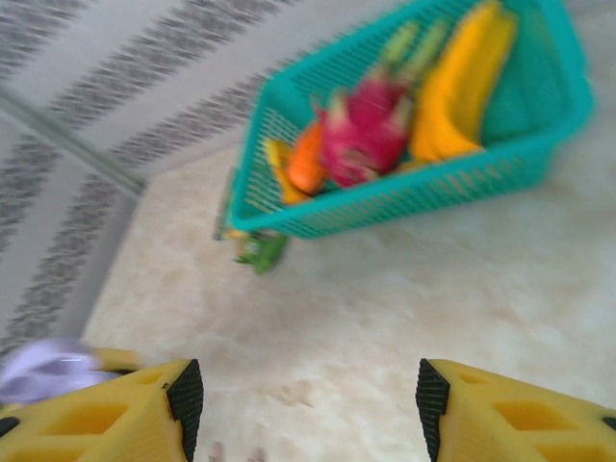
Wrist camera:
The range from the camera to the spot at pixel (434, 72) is 0.429 m.
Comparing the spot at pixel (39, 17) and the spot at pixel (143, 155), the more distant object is the spot at pixel (143, 155).
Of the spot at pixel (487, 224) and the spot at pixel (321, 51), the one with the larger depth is the spot at pixel (321, 51).
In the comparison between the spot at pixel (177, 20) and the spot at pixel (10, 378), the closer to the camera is the spot at pixel (10, 378).
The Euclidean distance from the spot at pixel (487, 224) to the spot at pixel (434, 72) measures 0.188 m.
